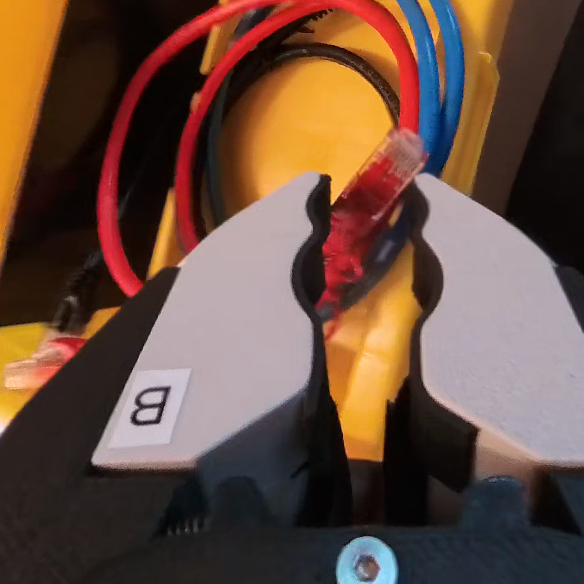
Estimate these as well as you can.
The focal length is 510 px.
Of the black plug at (x=78, y=295) and the red plug at (x=375, y=202), which lies nearer to the camera?
Options: the black plug | the red plug
-> the red plug
I want the one farther from the camera, the spot at pixel (x=93, y=352) or the black divider at (x=118, y=70).
Options: the spot at pixel (x=93, y=352) | the black divider at (x=118, y=70)
-> the black divider at (x=118, y=70)
Need depth of the spot at pixel (x=275, y=174) from the camera.
Options: 636mm | 146mm | 238mm | 390mm
-> 238mm
Is the spot at pixel (x=51, y=392) nearer to the point the photo was taken from than the spot at pixel (x=56, y=268)?
Options: No | Yes
-> Yes
The spot at pixel (x=266, y=118) vs the spot at pixel (x=113, y=10), which is nearer the lens?
Options: the spot at pixel (x=113, y=10) | the spot at pixel (x=266, y=118)
-> the spot at pixel (x=113, y=10)
